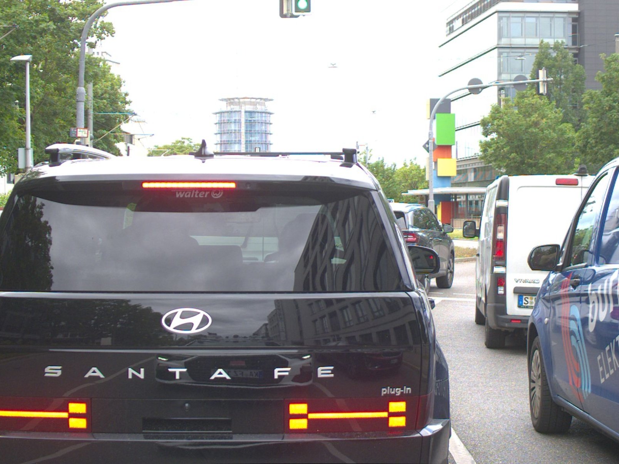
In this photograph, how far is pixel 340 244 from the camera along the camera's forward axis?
14.2ft

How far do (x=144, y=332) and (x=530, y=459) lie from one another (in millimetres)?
4485

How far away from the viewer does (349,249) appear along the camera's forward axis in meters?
4.35

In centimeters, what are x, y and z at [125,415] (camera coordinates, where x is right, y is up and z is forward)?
(-61, -60, 438)

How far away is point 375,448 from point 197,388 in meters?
0.63

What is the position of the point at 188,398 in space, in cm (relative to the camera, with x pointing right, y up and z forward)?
(-40, -54, 434)

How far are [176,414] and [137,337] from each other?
11.1 inches

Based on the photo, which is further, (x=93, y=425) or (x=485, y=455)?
(x=485, y=455)

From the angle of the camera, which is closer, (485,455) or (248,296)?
(248,296)

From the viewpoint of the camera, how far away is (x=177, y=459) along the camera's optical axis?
435 centimetres

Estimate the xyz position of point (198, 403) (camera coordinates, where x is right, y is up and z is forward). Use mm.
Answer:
(-361, -555, 4302)

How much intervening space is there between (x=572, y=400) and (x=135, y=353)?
4.66 metres

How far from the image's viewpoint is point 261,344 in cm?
435

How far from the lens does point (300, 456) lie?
4.37 meters

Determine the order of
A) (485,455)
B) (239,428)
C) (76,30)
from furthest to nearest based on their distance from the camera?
1. (76,30)
2. (485,455)
3. (239,428)

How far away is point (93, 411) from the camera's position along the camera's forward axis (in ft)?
14.4

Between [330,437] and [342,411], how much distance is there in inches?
4.1

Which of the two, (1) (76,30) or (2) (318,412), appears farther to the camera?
(1) (76,30)

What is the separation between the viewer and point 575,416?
8.57 metres

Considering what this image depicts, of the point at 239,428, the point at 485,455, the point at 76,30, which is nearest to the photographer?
the point at 239,428

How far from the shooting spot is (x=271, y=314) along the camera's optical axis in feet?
14.4

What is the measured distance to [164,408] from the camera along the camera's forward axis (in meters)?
4.27

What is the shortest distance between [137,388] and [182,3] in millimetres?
24439
